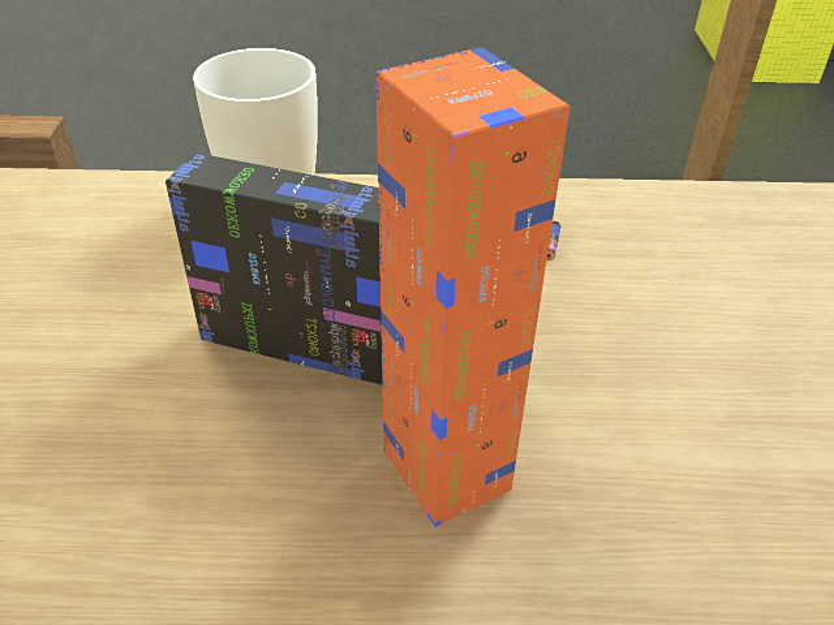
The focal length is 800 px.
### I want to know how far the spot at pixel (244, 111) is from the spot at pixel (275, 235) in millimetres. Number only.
162

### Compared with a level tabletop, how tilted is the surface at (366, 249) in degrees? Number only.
90

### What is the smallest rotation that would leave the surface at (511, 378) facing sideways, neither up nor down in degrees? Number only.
0

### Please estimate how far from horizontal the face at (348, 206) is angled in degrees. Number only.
0

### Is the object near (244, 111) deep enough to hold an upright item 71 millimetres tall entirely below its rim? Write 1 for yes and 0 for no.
1

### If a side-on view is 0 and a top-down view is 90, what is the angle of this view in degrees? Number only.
41

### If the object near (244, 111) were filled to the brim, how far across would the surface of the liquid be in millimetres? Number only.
90

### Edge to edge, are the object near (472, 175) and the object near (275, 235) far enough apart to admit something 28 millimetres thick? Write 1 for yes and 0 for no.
0

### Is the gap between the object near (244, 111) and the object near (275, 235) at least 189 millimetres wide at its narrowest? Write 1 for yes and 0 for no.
0

